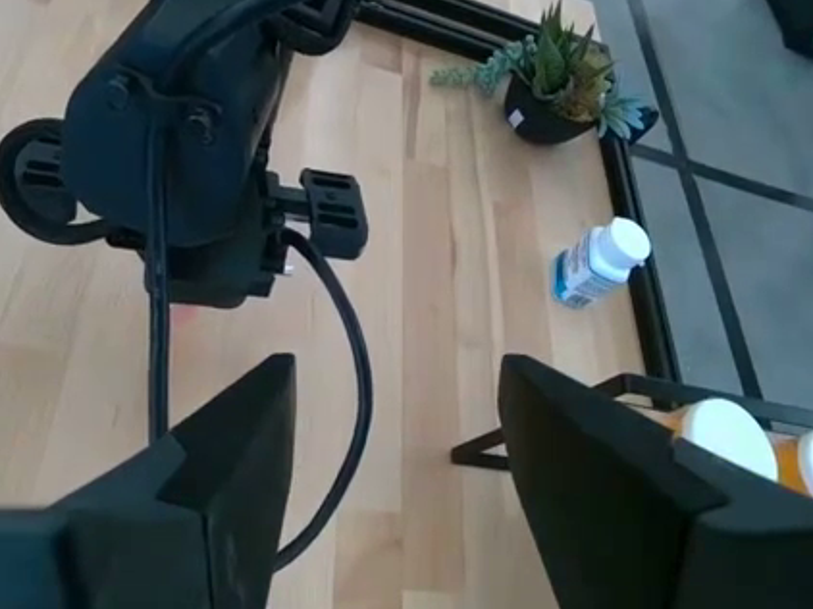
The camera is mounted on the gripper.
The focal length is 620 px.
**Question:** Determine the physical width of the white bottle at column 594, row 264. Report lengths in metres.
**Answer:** 0.049 metres or so.

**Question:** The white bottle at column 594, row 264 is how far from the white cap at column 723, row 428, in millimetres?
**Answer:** About 267 millimetres apart.

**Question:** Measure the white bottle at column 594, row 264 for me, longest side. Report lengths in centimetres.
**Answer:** I make the white bottle at column 594, row 264 about 8.7 centimetres.

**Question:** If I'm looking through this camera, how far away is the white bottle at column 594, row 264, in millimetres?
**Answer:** The white bottle at column 594, row 264 sits about 524 millimetres away.

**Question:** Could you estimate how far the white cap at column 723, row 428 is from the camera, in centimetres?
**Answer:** It's roughly 27.4 centimetres from the lens.

